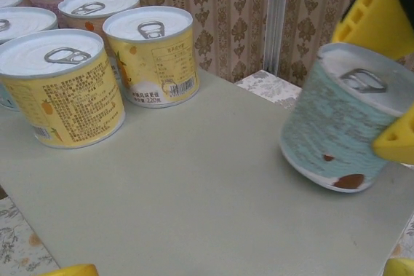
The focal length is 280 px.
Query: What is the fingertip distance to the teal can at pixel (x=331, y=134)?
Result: 3.8 in
